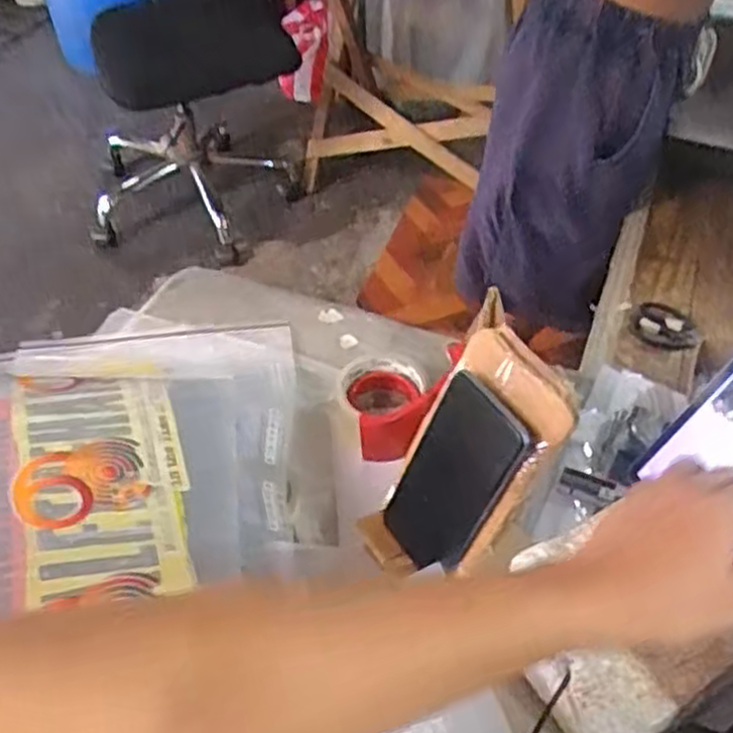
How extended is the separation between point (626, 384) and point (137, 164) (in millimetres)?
2328

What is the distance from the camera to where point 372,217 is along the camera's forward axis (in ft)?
8.871

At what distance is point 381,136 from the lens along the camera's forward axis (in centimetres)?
249.5

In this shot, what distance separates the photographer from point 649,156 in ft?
3.566

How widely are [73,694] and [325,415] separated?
569 mm

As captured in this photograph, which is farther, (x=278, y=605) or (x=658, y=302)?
(x=658, y=302)

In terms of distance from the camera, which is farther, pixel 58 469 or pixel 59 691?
pixel 58 469

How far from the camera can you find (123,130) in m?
2.719

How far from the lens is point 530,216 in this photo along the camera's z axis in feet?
3.814

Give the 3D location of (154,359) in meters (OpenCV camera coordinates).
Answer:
(-0.229, -0.008, 0.843)

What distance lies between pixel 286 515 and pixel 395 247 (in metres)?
1.991

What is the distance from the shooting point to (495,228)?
120.9 cm

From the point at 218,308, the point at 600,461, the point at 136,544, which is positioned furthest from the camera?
the point at 218,308

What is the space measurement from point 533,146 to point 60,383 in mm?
731

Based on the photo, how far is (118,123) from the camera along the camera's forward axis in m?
2.741

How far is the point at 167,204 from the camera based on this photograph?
100.05 inches

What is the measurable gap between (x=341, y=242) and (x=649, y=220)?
53.40 inches

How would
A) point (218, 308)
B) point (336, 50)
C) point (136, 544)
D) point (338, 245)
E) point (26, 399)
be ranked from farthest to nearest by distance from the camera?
point (336, 50) → point (338, 245) → point (218, 308) → point (26, 399) → point (136, 544)

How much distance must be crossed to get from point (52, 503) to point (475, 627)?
1.100 ft

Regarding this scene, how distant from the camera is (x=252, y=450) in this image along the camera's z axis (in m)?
0.736

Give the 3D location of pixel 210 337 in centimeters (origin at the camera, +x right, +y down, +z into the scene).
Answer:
(-18.1, -3.4, 90.3)

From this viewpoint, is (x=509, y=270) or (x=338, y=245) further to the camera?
(x=338, y=245)

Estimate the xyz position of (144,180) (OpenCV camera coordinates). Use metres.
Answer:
(-0.715, -0.598, 2.524)
